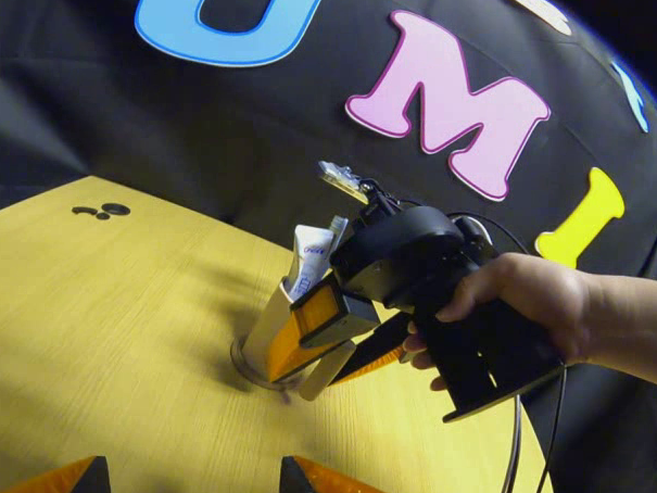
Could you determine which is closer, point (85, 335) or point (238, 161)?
point (85, 335)

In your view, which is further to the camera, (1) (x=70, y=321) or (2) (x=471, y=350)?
(1) (x=70, y=321)

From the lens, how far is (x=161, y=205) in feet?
1.970

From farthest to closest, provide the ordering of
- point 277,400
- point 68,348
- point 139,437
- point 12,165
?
point 12,165 → point 277,400 → point 68,348 → point 139,437

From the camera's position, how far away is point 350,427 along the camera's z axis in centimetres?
33.5

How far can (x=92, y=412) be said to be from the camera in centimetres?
18.8

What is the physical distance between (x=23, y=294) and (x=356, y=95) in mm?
578

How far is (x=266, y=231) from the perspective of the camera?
678 mm

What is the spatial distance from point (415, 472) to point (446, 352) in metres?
0.237

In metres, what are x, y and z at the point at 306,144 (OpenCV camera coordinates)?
(-0.026, -0.199, 0.587)

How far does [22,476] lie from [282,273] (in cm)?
50.8

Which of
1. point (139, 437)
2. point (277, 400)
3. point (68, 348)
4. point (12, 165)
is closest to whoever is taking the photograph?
point (139, 437)

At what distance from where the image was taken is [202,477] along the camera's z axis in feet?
0.633

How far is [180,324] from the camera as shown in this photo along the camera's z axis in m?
0.340

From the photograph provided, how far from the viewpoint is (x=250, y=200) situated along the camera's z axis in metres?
0.638

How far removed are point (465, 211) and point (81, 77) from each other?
0.750 metres

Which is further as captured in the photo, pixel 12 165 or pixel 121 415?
pixel 12 165

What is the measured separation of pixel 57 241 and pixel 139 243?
12.2 centimetres

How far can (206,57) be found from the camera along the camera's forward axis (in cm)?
46.5

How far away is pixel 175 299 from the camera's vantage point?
374mm

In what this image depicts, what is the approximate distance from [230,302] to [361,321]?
0.818 feet

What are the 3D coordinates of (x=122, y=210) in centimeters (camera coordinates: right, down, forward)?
(-33.5, -8.3, 50.8)

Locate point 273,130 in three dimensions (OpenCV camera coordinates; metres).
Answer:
(-0.078, -0.226, 0.566)
